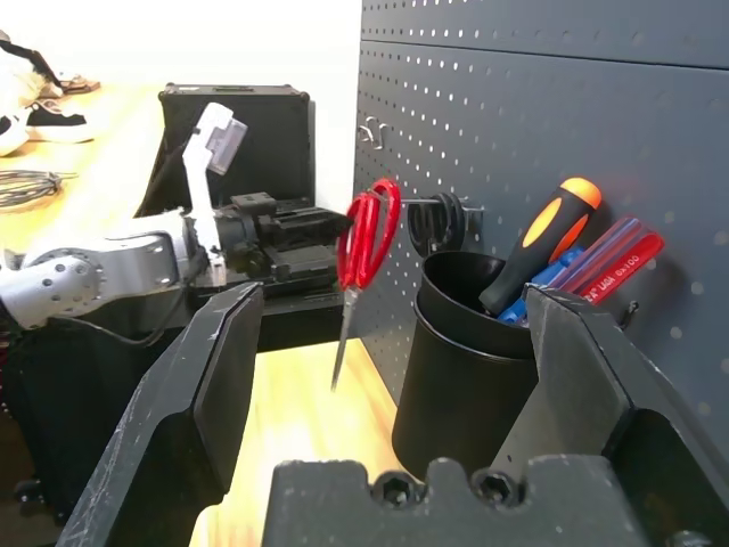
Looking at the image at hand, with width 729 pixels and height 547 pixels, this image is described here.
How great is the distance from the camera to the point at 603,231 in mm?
248

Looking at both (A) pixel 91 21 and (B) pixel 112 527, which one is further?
(A) pixel 91 21

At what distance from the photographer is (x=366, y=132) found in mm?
589

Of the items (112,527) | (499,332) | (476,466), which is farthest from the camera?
(476,466)

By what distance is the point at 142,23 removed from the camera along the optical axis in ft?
4.94

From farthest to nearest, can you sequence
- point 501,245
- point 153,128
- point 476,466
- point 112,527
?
point 153,128
point 501,245
point 476,466
point 112,527

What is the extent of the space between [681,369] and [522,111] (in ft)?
0.60

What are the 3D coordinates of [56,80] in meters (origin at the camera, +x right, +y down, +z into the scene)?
(-0.971, -0.612, 1.432)

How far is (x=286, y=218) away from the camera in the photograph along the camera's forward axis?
14.54 inches

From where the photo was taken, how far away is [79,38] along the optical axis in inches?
60.41

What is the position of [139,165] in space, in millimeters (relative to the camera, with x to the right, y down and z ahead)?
(-511, -246, 1043)

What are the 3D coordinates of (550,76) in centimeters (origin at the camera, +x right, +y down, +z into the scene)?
(11.6, -11.9, 27.4)

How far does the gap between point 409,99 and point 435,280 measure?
0.27m

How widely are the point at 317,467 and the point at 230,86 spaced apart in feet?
5.17

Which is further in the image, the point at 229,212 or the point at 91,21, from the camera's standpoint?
the point at 91,21

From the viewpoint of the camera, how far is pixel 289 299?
100.9 centimetres

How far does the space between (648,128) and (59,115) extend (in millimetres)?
1400

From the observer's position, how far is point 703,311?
0.20m

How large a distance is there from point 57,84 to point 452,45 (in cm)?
154.7

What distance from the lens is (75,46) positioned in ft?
5.07

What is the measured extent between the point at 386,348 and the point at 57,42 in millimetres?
1685

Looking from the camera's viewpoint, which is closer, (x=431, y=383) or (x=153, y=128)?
(x=431, y=383)

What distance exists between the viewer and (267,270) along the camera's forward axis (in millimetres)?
355
